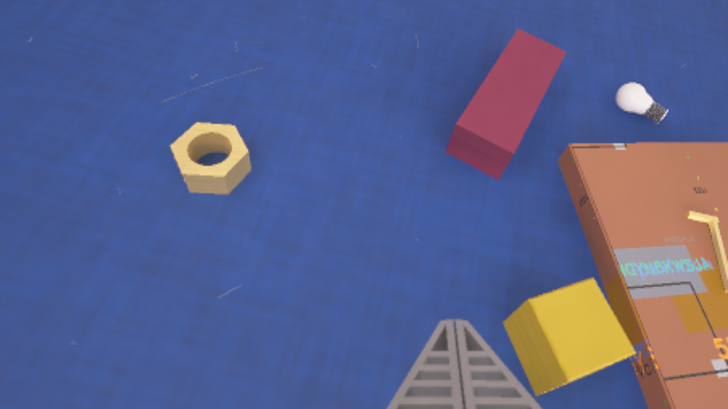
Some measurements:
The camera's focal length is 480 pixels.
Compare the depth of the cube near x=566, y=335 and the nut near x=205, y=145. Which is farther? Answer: nut
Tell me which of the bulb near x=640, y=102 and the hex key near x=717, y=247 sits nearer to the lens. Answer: hex key
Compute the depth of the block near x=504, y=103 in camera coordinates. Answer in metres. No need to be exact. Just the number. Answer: 0.27
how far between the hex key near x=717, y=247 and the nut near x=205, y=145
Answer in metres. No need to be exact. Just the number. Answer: 0.28
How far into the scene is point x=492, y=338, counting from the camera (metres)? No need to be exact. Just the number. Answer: 0.23
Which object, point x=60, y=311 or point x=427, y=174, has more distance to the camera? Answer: point x=427, y=174
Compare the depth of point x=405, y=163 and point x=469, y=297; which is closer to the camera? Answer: point x=469, y=297
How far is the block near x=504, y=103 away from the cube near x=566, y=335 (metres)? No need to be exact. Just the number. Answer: 0.14
